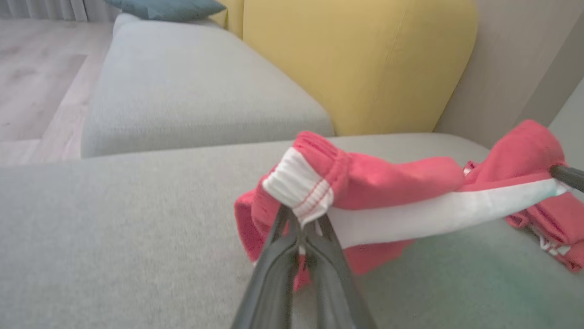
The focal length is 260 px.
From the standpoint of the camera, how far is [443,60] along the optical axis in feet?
2.04

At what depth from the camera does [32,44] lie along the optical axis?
186.7 cm

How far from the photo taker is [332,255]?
0.07m

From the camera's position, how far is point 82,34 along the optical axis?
226.3 cm

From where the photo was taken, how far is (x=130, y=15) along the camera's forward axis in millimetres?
1418

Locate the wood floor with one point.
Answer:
(10, 79)

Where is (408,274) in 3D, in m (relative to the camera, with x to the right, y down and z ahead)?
(0.114, 0.107, 0.242)

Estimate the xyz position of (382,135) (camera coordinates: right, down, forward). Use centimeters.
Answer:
(19.0, -6.0, 54.0)

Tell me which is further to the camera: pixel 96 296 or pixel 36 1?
pixel 36 1

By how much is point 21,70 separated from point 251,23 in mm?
1360

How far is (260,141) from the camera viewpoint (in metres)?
0.59

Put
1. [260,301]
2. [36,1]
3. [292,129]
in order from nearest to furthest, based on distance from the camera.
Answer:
[260,301] < [292,129] < [36,1]

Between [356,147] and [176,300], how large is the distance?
0.36 metres

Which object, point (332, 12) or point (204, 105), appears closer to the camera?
point (204, 105)

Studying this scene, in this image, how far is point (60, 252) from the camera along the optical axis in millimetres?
211

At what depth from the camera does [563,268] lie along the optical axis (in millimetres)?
288

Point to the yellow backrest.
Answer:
(364, 53)

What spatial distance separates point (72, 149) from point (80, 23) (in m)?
2.55

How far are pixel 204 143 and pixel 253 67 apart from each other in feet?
1.38

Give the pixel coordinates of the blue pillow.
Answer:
(163, 2)
